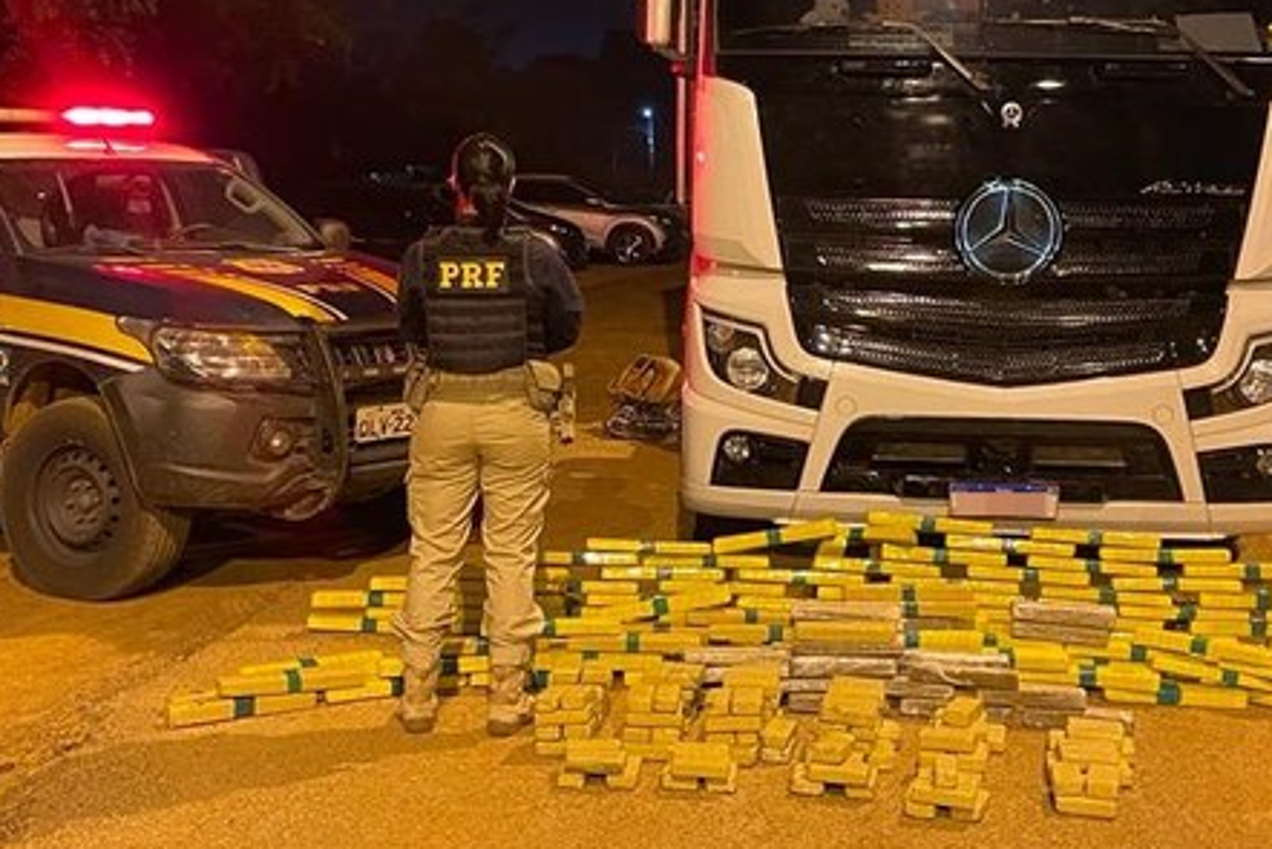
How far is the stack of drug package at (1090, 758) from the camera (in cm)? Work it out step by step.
Opposite edges: (1090, 709), (1090, 818)
Actual size ≈ 31.0 cm
Size in the image = 818 - 709 = 109 px
Focal length ≈ 1600 px
Distance = focal length · actual size / size in the image = 1600 · 31.0 / 109 = 455.0 cm
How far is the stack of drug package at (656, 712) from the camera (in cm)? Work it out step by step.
Opposite edges: (660, 666), (660, 758)
Actual size ≈ 28.0 cm
Size in the image = 758 - 666 = 92 px
Distance = focal length · actual size / size in the image = 1600 · 28.0 / 92 = 487.0 cm
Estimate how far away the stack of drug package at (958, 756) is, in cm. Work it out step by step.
Opposite edges: (971, 694), (940, 820)
Actual size ≈ 37.5 cm
Size in the image = √((971 - 940)² + (820 - 694)²) = 130 px
Distance = focal length · actual size / size in the image = 1600 · 37.5 / 130 = 461.5 cm
